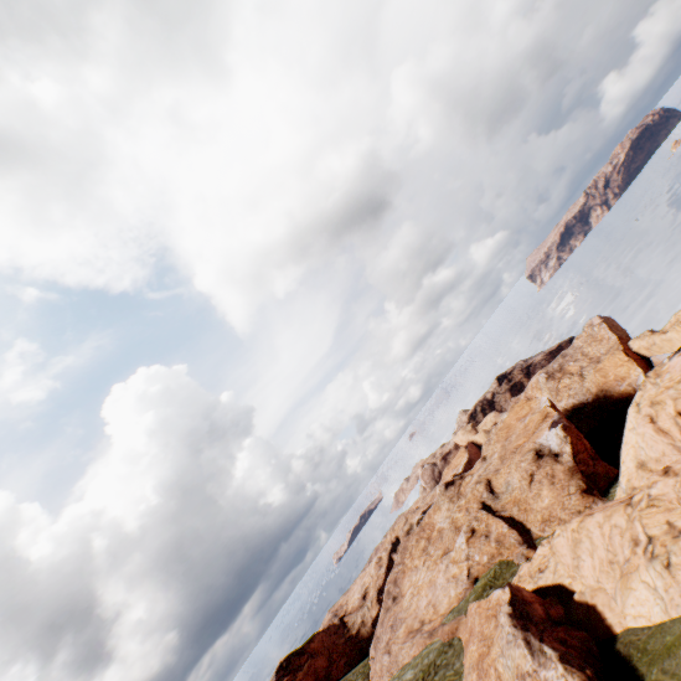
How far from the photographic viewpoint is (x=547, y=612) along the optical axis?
69.7ft

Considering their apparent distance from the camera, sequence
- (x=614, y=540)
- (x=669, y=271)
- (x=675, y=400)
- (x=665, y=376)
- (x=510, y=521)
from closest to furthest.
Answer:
(x=614, y=540)
(x=675, y=400)
(x=665, y=376)
(x=510, y=521)
(x=669, y=271)

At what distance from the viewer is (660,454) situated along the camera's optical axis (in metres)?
22.4

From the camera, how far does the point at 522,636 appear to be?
712 inches

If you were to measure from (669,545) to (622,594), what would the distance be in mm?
3597

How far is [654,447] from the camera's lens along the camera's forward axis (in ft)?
74.7

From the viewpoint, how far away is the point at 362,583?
78.8 meters

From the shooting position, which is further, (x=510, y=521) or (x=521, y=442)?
(x=521, y=442)

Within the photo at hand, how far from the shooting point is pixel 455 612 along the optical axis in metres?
33.3

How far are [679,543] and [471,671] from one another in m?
13.4

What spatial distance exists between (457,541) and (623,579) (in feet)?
84.4

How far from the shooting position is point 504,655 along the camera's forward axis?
63.6 ft

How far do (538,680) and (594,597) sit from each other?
5989mm

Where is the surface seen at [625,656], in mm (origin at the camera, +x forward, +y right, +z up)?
(15564, 11575, -12828)

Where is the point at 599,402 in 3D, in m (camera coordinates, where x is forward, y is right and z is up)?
(55.97, 37.30, -9.04)

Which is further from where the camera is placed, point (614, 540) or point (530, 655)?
point (614, 540)

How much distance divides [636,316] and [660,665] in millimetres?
76152

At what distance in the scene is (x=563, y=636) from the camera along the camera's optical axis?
18.0 m

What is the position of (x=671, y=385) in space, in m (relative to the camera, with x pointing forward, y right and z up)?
(23.31, 19.88, -2.73)

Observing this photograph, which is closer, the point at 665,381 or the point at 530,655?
the point at 530,655

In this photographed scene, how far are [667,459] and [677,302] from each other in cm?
5572

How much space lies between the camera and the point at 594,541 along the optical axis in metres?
21.1

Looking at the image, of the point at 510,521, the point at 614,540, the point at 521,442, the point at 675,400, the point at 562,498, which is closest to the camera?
the point at 614,540
